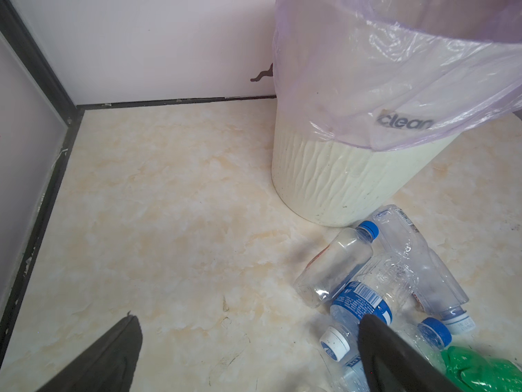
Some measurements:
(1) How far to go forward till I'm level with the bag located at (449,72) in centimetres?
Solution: 12.8 centimetres
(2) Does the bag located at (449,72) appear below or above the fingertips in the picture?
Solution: above
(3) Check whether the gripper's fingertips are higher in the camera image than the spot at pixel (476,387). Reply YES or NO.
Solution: YES
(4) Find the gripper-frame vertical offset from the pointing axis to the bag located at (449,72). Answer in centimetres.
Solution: up by 8.8 centimetres
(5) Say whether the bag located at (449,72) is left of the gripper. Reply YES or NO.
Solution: NO
